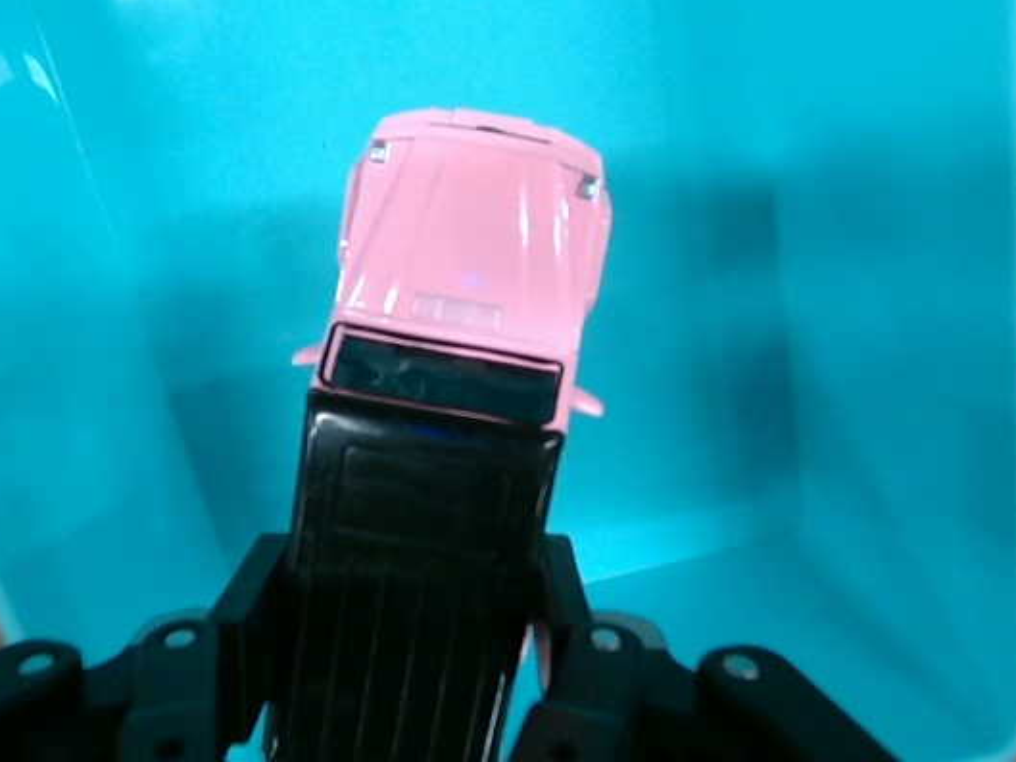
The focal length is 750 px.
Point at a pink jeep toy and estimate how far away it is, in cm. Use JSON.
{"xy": [475, 223], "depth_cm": 12.9}
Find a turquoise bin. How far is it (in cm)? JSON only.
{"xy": [129, 52], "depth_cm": 22.2}
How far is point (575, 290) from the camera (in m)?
0.13
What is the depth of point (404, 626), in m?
0.12
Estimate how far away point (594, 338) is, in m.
0.26
